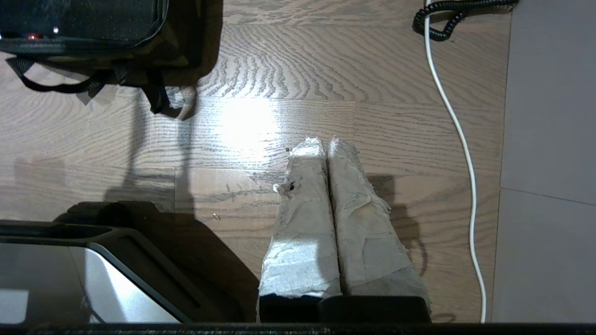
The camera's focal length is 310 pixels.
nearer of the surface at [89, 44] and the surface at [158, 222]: the surface at [89, 44]
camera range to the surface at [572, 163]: 0.414 meters
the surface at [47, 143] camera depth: 0.569 meters
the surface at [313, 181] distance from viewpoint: 0.094 meters
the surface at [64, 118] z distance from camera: 0.567 meters
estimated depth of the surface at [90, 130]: 0.567 meters
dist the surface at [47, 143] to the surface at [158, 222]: 0.250 meters
